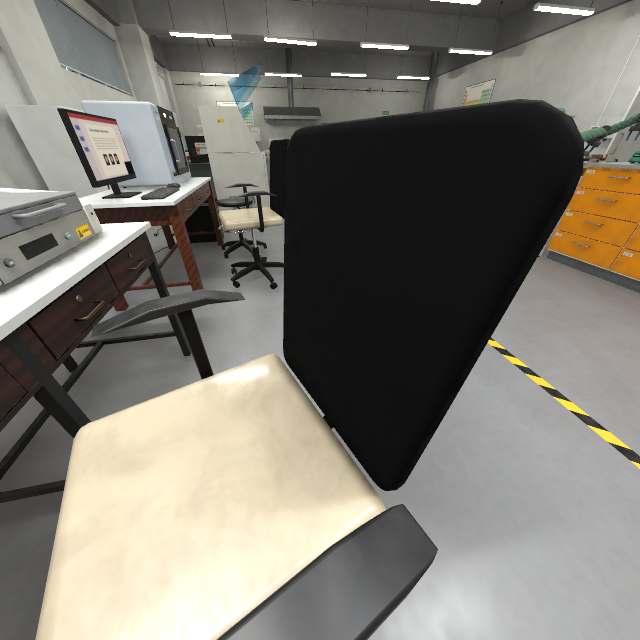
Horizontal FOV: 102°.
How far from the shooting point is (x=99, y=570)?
341mm

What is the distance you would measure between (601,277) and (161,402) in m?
3.531

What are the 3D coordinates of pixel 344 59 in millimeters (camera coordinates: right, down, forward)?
(933, -9921, 9709)

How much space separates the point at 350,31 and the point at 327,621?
10101 mm

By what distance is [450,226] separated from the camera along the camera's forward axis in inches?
9.61

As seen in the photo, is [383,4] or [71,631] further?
[383,4]

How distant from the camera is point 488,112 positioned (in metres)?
0.204

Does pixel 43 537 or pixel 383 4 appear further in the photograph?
pixel 383 4

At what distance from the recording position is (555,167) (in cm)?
17.9

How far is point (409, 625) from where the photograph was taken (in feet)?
2.174

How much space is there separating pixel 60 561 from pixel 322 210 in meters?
0.628

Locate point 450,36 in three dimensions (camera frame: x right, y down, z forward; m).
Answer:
(3.635, -7.896, 7.101)

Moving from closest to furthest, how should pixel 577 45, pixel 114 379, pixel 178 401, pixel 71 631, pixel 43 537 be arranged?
pixel 71 631, pixel 178 401, pixel 43 537, pixel 114 379, pixel 577 45

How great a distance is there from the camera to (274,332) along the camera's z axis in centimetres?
171.6

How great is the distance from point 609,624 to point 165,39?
13.805 metres

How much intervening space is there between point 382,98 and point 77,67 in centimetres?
1055.6

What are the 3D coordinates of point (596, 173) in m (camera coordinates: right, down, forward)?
(2.462, -1.304, 2.270)

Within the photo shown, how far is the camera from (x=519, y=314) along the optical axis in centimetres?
188.2

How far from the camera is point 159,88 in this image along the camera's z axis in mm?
6664

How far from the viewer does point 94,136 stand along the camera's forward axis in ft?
4.952

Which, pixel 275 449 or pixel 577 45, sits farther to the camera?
pixel 577 45

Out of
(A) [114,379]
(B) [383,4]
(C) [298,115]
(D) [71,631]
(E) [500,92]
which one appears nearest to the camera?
(D) [71,631]

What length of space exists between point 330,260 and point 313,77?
1331.3cm
